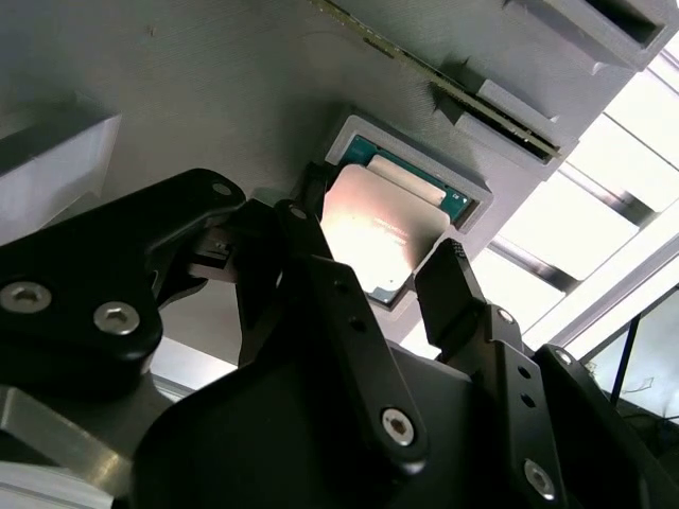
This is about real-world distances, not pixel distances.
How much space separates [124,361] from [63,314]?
0.01 m

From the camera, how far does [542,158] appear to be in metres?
0.12

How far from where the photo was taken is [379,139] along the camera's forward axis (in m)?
0.13

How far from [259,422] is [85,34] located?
13.2cm

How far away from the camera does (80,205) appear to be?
6.29 inches

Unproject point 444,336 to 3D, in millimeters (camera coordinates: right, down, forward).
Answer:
(33, 26, 130)

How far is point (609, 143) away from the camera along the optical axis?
0.15 metres

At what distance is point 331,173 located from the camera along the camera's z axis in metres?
0.14

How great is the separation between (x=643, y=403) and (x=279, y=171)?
1586mm

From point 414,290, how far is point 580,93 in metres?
0.09

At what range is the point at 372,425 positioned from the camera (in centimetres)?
6.2

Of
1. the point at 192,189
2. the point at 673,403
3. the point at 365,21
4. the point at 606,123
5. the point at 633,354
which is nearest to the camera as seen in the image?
the point at 192,189

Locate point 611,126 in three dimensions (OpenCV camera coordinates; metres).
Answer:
(0.097, -0.045, 0.147)

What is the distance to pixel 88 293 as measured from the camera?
6.6 cm

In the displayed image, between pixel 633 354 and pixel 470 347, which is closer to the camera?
pixel 470 347

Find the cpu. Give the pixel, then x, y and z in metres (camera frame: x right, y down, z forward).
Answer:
[384, 217], at (0.016, -0.012, 0.144)

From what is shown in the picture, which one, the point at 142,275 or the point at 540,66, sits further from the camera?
the point at 540,66

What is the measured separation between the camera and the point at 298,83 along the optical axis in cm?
13.5
